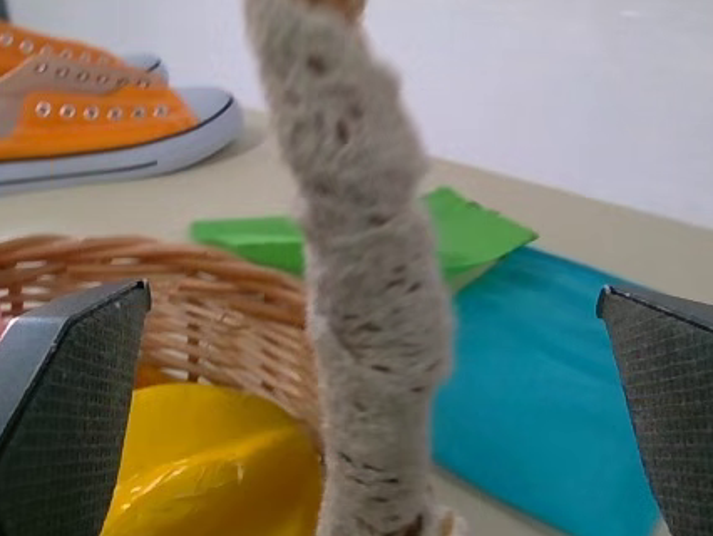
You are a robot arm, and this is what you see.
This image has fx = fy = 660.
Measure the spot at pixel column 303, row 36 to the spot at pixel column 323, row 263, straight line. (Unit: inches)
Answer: The distance is about 1 inch.
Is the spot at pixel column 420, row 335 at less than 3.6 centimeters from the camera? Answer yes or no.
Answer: no
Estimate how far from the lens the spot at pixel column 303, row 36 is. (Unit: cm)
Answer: 7 centimeters, roughly.
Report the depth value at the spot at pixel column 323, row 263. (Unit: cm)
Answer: Roughly 8 centimeters from the viewpoint.
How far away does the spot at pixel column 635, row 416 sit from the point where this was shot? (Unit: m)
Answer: About 0.10 meters.
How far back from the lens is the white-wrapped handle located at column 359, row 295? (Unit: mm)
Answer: I'd estimate 83 millimeters.
